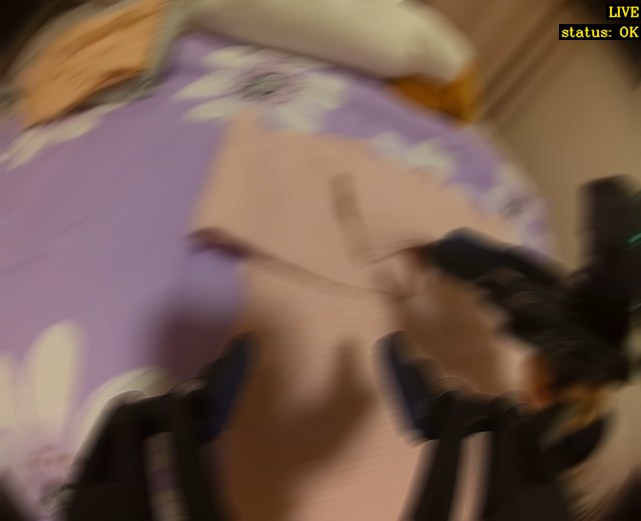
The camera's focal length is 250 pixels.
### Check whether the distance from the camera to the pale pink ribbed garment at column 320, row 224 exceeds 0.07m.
Yes

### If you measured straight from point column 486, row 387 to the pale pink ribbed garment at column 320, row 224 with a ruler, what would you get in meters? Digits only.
0.200

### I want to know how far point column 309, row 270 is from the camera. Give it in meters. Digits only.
0.159

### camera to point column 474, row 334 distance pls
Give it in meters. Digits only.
0.182

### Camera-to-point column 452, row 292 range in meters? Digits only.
0.196

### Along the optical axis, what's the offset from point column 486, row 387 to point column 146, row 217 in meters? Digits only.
-0.026

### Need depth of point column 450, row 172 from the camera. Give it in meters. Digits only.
0.313

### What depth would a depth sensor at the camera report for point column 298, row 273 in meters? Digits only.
0.157

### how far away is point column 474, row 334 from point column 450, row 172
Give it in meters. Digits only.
0.254

